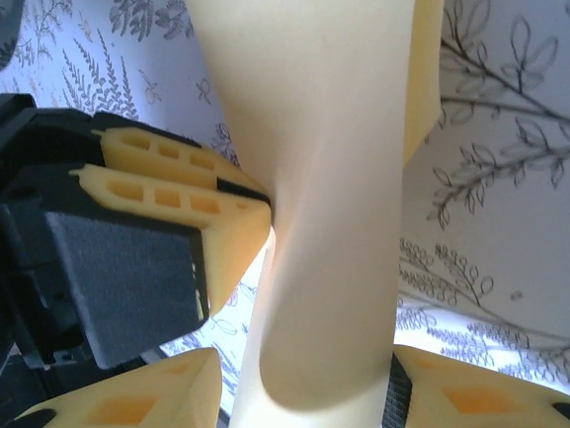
Along the viewing direction, how far away is point x=166, y=375? Report lengths in m. Round it. Answer: around 0.08 m
Which is closest to the camera between point x=214, y=55 and point x=384, y=226? Answer: point x=384, y=226
Looking at this photo, what's the depth of point x=132, y=42? Report lengths in m. Round it. Answer: around 0.19 m
Compute the depth of point x=354, y=245 in camera coordinates. Report lengths in m. Round it. Answer: around 0.10 m
Find the distance between point x=518, y=51 and the camera. Report lengths in m. Round it. Answer: around 0.07 m
Give the depth of point x=447, y=21 relative to the camera. Report lengths in m. Round it. Answer: around 0.08 m
